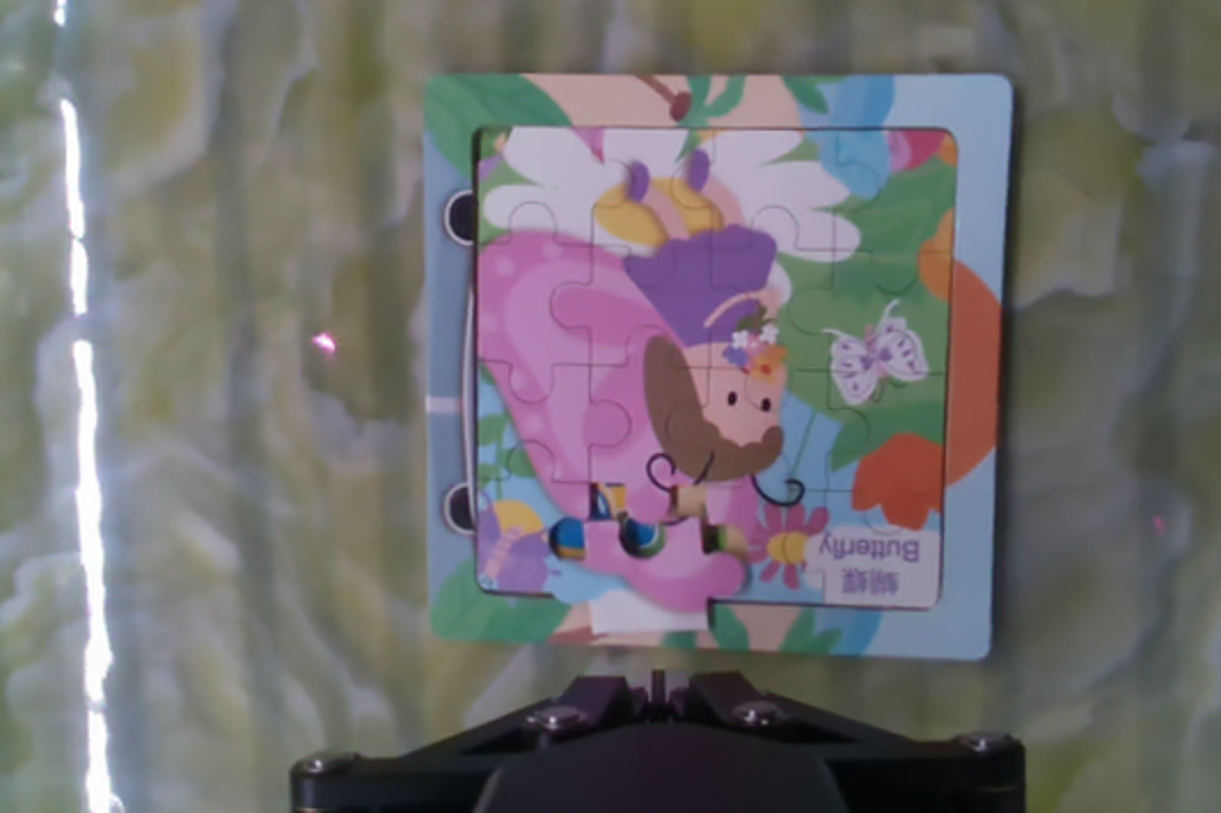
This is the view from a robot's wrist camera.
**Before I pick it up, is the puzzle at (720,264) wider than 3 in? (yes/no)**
Yes

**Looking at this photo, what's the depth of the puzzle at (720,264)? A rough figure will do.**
26 cm

